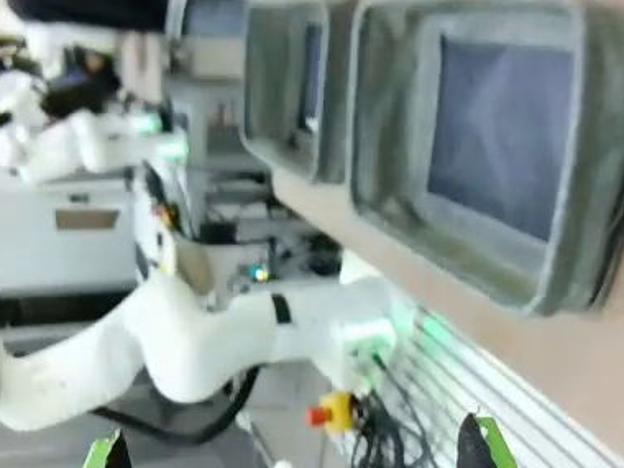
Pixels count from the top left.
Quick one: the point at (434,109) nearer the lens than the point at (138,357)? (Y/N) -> Y
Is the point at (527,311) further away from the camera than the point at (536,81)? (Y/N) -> N
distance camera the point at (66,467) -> 344.8cm
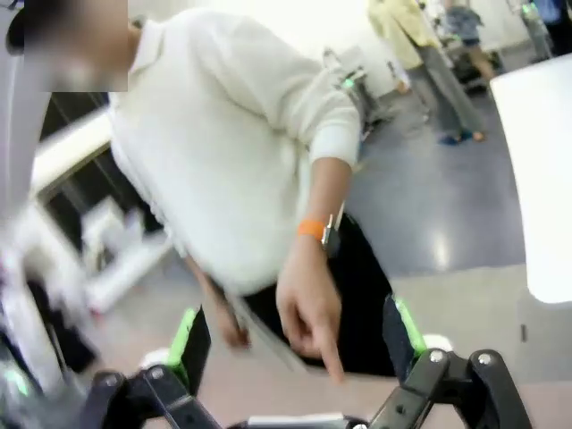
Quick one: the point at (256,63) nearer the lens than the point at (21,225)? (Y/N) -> Y
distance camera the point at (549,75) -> 58.9cm
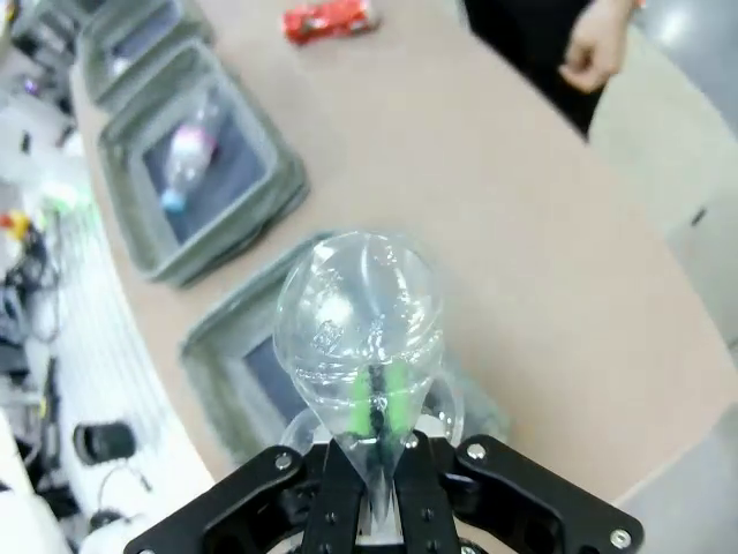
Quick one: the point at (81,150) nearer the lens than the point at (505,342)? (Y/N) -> N
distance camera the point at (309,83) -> 51.5cm
